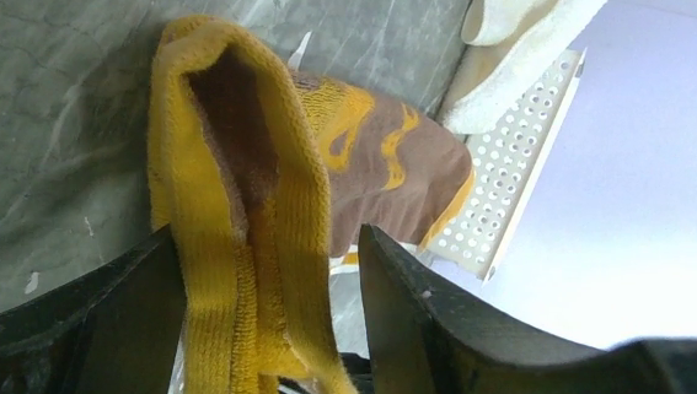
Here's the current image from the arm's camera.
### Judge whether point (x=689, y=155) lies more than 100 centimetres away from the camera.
Nope.

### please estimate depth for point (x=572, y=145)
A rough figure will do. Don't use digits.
Eighty centimetres.

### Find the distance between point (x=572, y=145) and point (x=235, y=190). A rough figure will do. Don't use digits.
Seventy-six centimetres.

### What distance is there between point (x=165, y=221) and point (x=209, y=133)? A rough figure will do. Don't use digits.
Three centimetres.

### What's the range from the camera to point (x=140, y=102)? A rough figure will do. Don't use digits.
Sixteen centimetres.

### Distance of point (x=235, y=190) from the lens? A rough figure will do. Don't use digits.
Fourteen centimetres.

